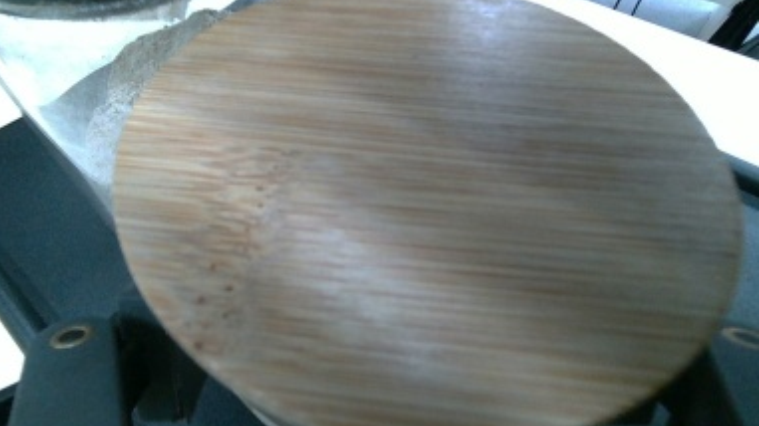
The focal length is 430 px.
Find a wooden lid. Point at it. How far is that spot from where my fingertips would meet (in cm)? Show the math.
Where the fingertips would meet: at (369, 247), depth ≈ 11.2 cm
Wooden lid: at (429, 212), depth ≈ 4.1 cm
Forward = object depth - fingertip depth = 4.1 - 11.2 = -7.1 cm
Right of the fingertips ≈ 0.0 cm
Down from the fingertips ≈ -0.9 cm
Straight-line distance = √(forward² + right² + down²) = √((-7.1)² + 0.0² + (-0.9)²) = 7.2 cm
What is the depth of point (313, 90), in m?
0.051
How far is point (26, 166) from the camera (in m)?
0.158
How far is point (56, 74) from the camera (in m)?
0.070
